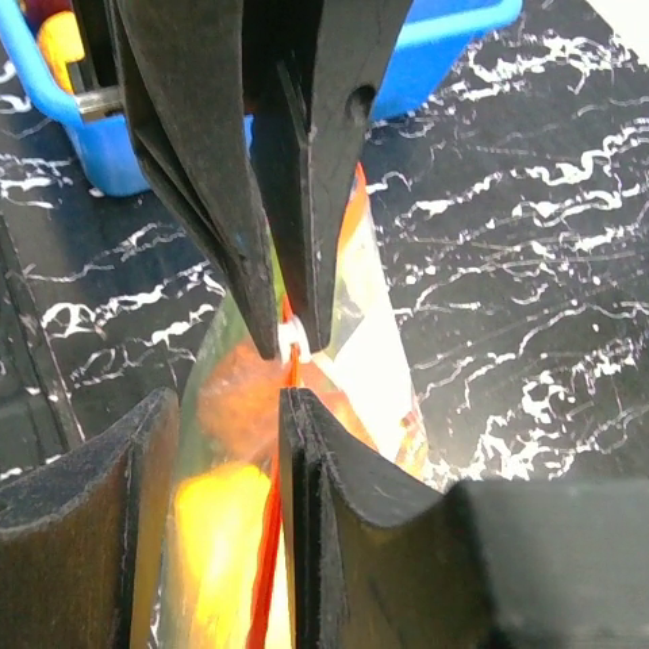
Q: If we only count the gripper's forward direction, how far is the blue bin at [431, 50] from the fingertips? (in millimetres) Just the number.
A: 380
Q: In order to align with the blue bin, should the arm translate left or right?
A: right
